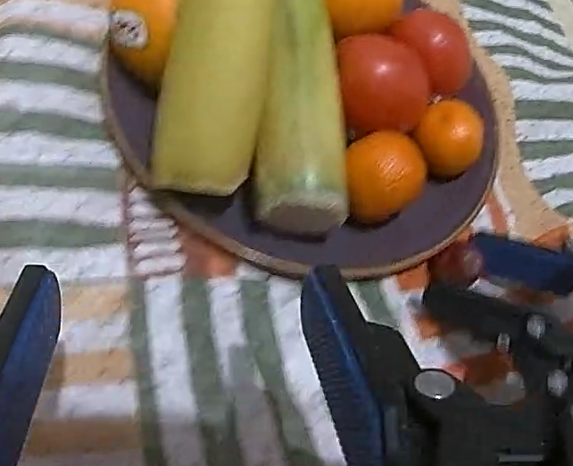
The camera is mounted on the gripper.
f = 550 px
spatial distance the spot at [292, 367] to the spot at [195, 65] (m)	0.109
greater camera distance (the spot at [315, 72], the spot at [469, 175])	spot at [469, 175]
the spot at [94, 350] z-depth (m)	0.172
greater camera distance (the spot at [479, 95], the spot at [195, 65])	spot at [479, 95]
